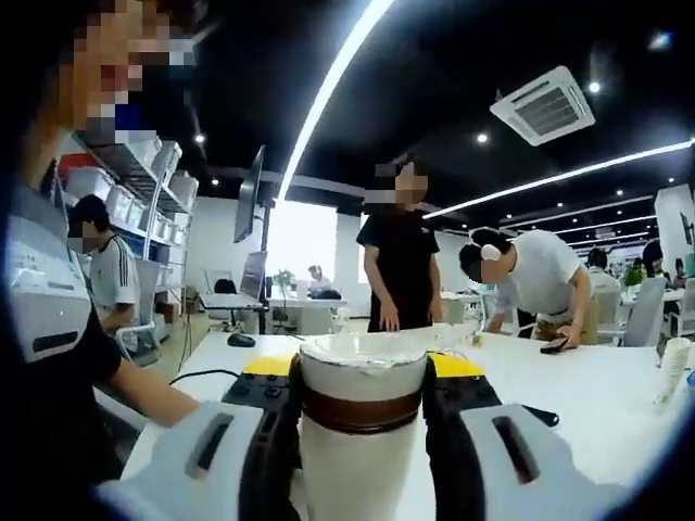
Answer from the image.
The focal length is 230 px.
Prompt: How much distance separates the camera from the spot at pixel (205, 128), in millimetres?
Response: 2415

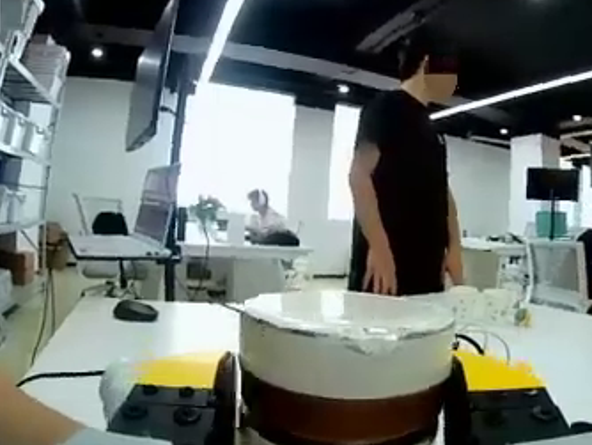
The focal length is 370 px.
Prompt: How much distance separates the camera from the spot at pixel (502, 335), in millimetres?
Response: 707

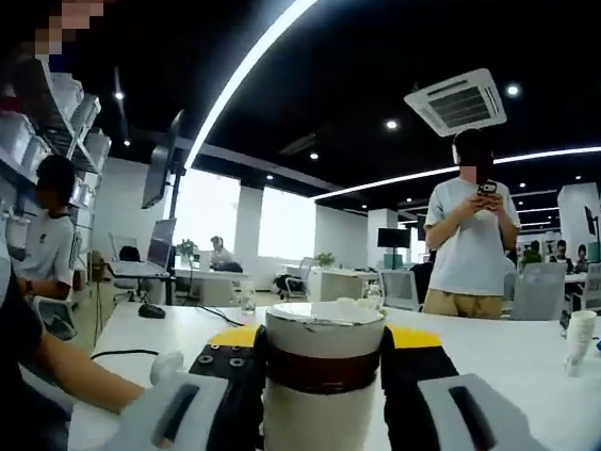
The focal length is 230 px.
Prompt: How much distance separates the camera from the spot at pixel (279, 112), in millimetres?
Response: 2901

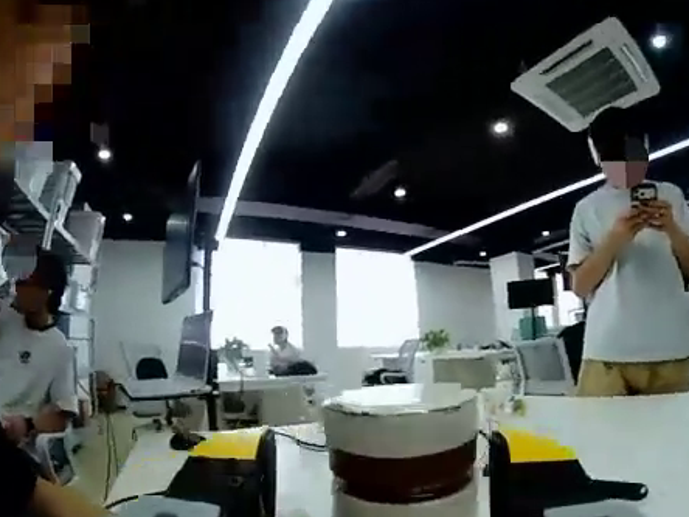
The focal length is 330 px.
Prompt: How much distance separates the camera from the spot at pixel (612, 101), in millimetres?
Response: 1665

